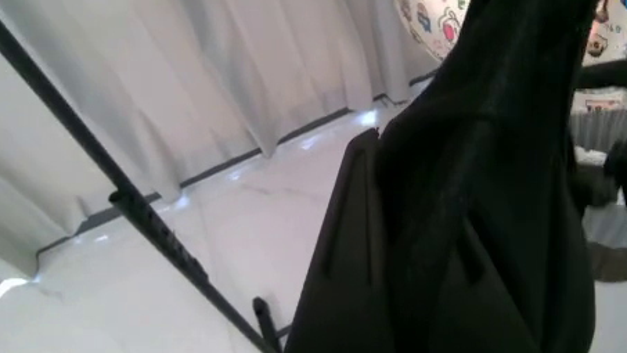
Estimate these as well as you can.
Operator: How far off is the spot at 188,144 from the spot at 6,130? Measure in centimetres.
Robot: Estimated: 55.3 cm.
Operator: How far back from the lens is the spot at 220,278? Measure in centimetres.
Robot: I'd say 147.4 cm.
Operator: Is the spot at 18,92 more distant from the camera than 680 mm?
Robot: Yes
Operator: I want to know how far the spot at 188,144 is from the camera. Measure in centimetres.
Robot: Around 171.4 cm.
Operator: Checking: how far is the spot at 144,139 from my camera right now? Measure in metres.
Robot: I'd say 1.599 m.
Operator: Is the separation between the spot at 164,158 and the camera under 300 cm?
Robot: Yes
